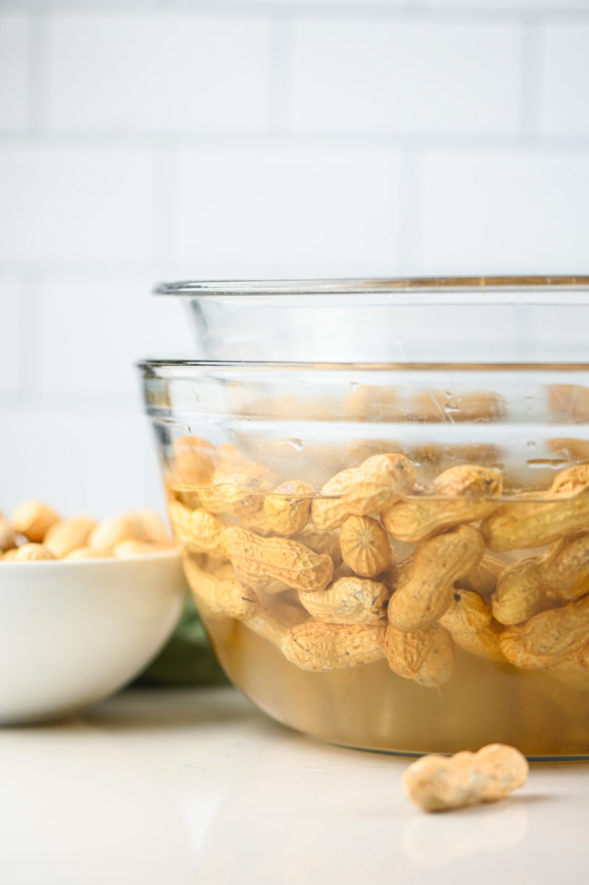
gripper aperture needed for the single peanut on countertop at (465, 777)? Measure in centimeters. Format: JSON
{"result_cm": 1.6}
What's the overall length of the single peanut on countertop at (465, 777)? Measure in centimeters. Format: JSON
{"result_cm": 3.9}
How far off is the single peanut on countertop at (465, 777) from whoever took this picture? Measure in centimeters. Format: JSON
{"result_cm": 44.3}
